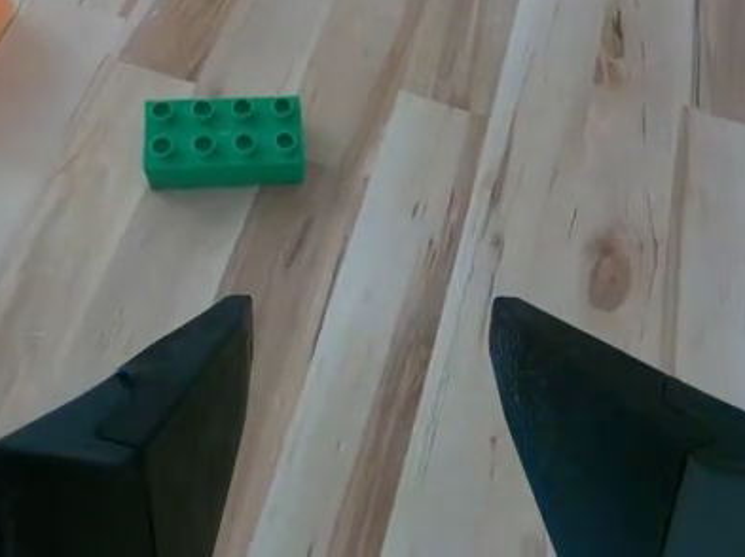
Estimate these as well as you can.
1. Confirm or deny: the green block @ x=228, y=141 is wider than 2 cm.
yes
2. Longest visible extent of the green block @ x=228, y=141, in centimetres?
I make the green block @ x=228, y=141 about 6.3 cm.
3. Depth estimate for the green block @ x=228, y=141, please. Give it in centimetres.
It's roughly 24.9 cm from the lens.
